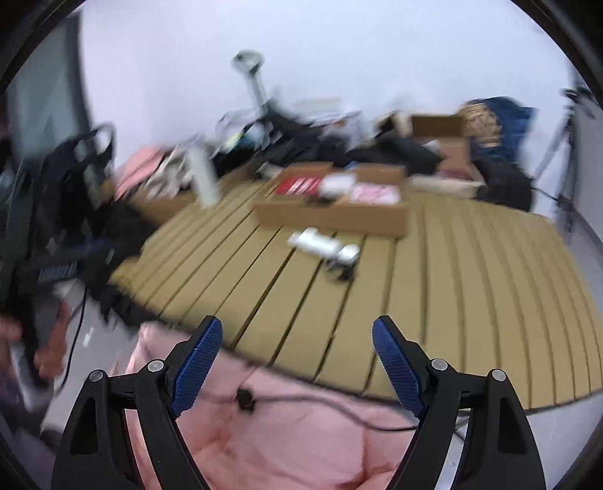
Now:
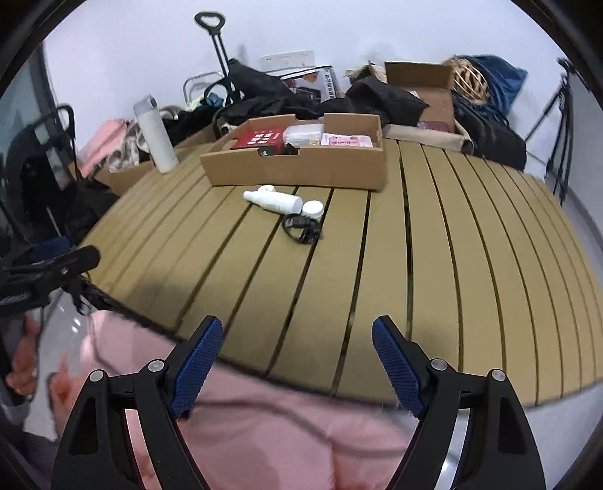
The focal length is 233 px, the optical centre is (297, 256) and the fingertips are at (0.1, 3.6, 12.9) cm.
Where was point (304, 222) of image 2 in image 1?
[341, 265]
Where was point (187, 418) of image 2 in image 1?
[252, 410]
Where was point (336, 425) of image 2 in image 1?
[369, 412]
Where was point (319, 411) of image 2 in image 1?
[355, 403]
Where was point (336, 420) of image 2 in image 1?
[369, 409]
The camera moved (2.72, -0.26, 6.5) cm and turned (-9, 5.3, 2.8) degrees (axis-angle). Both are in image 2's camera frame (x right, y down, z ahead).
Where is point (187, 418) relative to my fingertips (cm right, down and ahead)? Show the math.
Same point in image 1: (252, 410)
Lens distortion: too large to triangulate
Depth ≈ 15.3 cm
Right of the camera ≈ -9.9 cm
Down from the camera ≈ 14.6 cm
Offset = (right, down, depth) - fingertips = (-9.9, 14.6, 15.3) - (0.1, 3.6, 12.9) = (-10.0, 11.0, 2.4) cm
Between the fingers? no
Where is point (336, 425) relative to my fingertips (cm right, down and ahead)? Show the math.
Same point in image 1: (369, 412)
Lens distortion: too large to triangulate
Depth ≈ 13.4 cm
Right of the camera ≈ 2.8 cm
Down from the camera ≈ 12.3 cm
Offset = (right, down, depth) - fingertips = (2.8, 12.3, 13.4) - (0.1, 3.6, 12.9) = (2.7, 8.7, 0.5) cm
Between the fingers? no
